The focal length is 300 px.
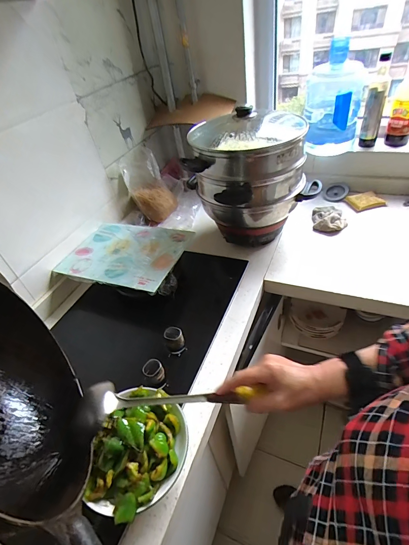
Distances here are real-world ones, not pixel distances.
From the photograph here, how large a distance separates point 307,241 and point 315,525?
776 mm

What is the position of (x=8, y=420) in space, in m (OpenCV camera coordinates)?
(-0.287, 0.218, 0.436)

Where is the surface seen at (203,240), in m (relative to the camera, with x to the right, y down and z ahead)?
(-0.005, -0.113, 1.063)

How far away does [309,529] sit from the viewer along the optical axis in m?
0.260

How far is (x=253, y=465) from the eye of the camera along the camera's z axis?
3.783ft

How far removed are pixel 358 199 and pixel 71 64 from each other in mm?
971

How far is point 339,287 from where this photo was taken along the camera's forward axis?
3.164 ft

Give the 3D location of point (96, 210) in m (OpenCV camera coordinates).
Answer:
(-0.380, -0.218, 1.044)

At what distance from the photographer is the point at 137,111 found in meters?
1.112

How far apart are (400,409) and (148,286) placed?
57.9 centimetres

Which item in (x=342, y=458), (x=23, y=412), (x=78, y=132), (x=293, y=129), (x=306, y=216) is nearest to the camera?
(x=342, y=458)

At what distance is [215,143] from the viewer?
714 mm

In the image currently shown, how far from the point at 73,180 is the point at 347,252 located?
91.5cm

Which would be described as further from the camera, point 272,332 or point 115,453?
point 272,332

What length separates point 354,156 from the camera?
102.4 cm

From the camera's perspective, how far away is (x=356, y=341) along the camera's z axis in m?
1.040

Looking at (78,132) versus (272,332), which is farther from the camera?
(272,332)

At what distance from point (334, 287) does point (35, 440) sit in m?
0.873

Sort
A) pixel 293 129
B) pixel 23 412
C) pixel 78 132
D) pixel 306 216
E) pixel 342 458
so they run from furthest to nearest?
1. pixel 306 216
2. pixel 78 132
3. pixel 293 129
4. pixel 23 412
5. pixel 342 458

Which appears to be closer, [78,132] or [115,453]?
[115,453]

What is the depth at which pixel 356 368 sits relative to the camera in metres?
0.375

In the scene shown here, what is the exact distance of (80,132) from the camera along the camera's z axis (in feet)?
2.959

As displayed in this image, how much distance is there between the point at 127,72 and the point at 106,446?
3.753 ft
